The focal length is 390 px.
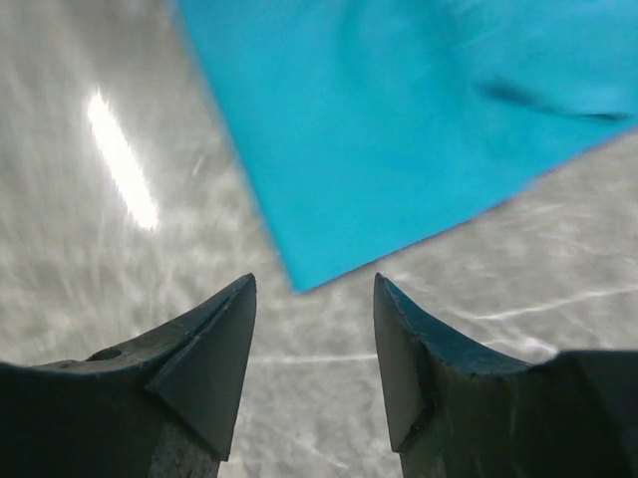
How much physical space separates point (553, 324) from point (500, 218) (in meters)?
0.095

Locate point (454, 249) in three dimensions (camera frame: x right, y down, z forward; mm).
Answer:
(96, 9, 294)

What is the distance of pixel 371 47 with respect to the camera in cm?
27.4

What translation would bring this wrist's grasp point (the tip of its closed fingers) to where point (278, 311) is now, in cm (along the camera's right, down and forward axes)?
(-2.9, 3.5, 13.2)

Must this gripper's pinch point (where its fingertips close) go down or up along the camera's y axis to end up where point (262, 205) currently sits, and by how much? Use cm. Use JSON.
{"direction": "up", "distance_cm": 4.1}

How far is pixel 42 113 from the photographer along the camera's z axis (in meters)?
0.260

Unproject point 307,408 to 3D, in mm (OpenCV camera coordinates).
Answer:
(-14, 126, 285)

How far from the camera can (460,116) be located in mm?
284

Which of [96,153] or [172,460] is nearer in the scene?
[172,460]

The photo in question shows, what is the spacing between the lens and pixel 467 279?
29.6 centimetres

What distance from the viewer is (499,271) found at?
0.299m

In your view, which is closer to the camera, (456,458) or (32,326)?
(456,458)

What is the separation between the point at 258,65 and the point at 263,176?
76 mm

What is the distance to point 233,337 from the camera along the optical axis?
11.5 centimetres

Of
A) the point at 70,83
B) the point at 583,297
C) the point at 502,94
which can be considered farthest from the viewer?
the point at 583,297

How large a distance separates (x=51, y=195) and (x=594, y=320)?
41.3cm

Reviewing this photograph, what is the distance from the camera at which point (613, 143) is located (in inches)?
12.04

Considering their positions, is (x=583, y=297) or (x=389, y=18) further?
(x=583, y=297)

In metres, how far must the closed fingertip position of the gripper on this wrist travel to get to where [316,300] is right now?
0.137

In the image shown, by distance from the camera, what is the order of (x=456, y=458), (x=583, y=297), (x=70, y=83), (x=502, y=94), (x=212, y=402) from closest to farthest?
1. (x=456, y=458)
2. (x=212, y=402)
3. (x=70, y=83)
4. (x=502, y=94)
5. (x=583, y=297)

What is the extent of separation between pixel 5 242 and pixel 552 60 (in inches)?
15.99

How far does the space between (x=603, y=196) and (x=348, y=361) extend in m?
0.238

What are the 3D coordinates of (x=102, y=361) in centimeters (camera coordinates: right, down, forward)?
(-4.1, 2.3, 7.0)

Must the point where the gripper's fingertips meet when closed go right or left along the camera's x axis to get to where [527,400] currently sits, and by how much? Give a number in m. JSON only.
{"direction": "right", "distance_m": 0.026}

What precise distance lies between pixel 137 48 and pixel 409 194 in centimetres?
21.5

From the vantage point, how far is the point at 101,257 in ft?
0.875

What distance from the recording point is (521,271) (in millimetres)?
301
